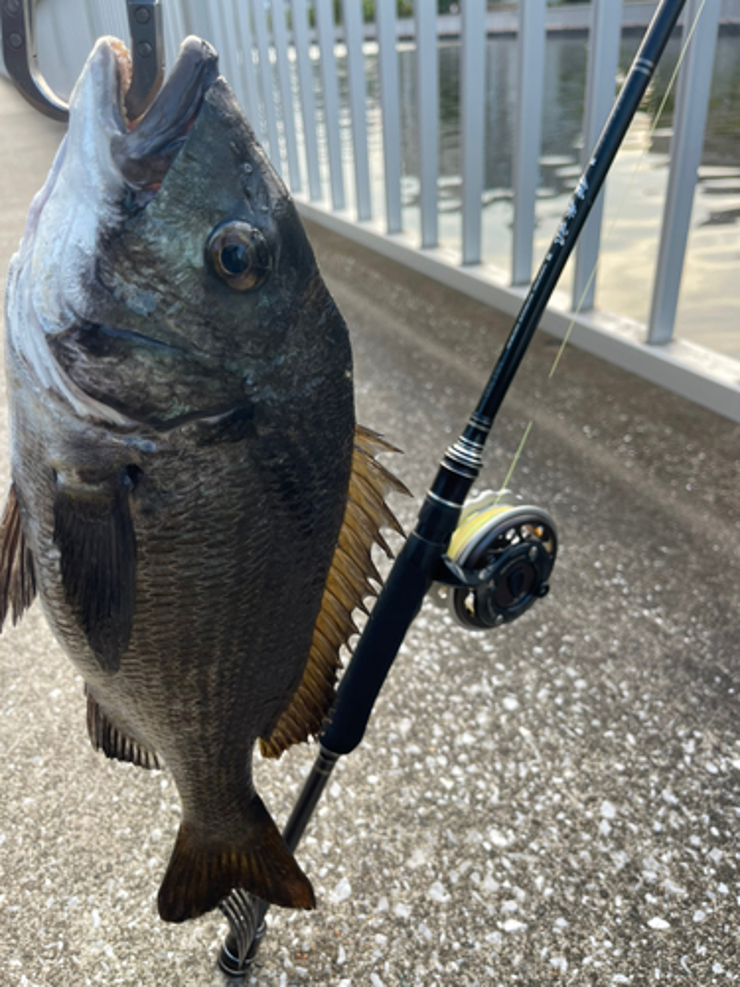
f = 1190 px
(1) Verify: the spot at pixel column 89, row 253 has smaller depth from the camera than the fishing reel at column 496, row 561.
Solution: Yes.
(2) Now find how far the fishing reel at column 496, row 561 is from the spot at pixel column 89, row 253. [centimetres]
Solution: About 28.3 cm.
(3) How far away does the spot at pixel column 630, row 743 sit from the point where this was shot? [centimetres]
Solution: About 81.3 cm.
